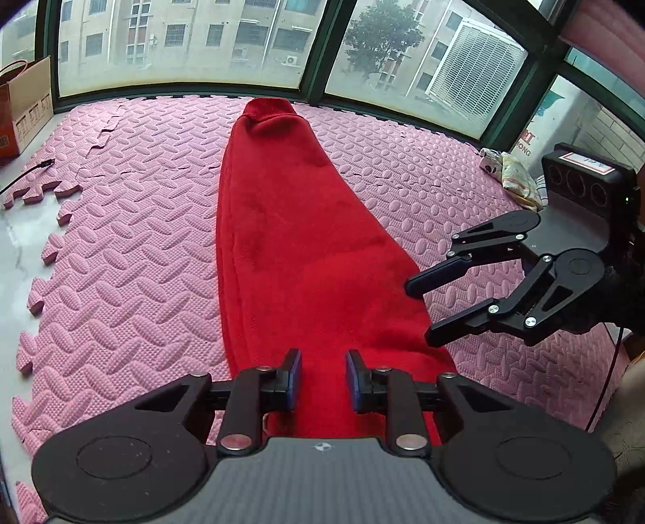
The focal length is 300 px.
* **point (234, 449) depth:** 6 cm
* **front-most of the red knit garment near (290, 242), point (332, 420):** Point (332, 420)
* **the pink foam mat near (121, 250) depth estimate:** 22 cm
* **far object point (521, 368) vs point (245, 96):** Point (245, 96)
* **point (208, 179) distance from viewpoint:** 31 cm
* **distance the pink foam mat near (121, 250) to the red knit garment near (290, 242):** 15 cm
